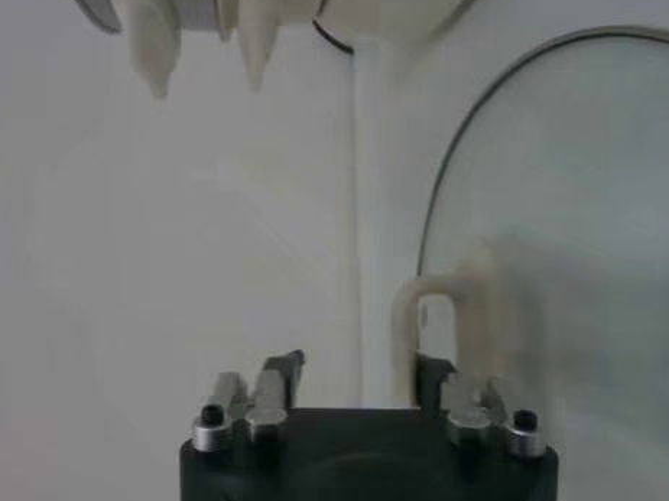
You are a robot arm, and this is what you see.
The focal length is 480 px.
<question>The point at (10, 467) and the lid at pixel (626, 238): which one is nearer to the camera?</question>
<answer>The lid at pixel (626, 238)</answer>
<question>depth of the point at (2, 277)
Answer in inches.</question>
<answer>20.4 in</answer>
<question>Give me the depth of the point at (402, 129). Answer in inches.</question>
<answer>15.6 in</answer>
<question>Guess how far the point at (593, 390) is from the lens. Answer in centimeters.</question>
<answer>19.5 cm</answer>
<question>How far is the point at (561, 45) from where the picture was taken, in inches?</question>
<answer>8.2 in</answer>
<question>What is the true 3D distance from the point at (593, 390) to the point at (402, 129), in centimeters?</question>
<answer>26.2 cm</answer>
